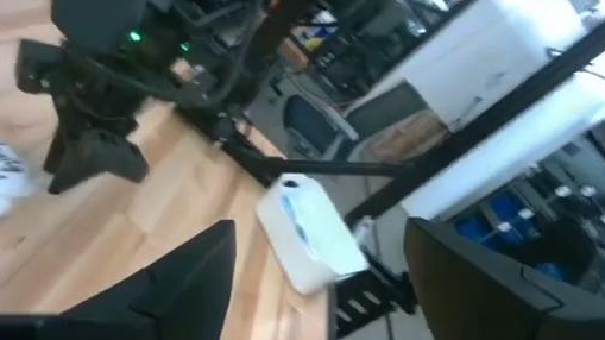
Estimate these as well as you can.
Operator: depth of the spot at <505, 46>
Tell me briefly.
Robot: Close to 411.3 cm.
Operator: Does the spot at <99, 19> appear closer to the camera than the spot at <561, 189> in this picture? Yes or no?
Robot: yes
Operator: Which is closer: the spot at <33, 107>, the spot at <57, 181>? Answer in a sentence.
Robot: The spot at <57, 181> is closest.
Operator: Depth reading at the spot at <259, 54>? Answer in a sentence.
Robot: It's 62.8 cm away.
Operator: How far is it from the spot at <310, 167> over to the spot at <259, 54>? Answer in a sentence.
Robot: That's roughly 24.4 cm.
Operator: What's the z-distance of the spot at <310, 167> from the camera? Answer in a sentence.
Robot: I'd estimate 76.3 cm.
